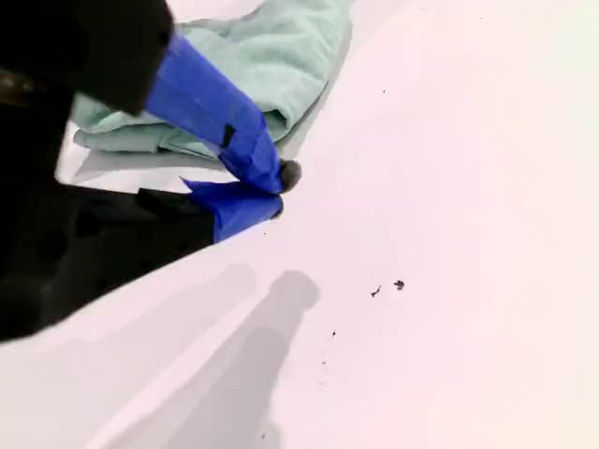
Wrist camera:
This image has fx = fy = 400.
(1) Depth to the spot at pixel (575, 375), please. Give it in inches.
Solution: 3.8 inches
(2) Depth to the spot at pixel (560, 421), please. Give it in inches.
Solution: 3.5 inches
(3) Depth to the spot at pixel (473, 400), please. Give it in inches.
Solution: 3.9 inches
